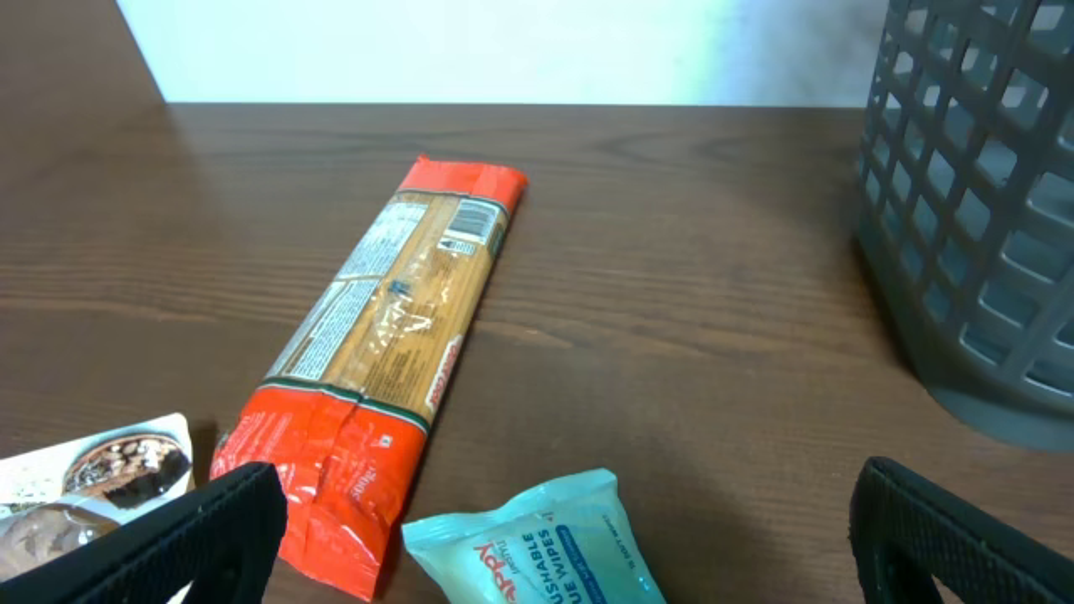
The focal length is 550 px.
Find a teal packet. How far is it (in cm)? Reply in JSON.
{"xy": [546, 551], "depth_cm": 18.0}
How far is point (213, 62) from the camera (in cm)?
60.5
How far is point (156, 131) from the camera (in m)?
0.57
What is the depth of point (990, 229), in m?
0.20
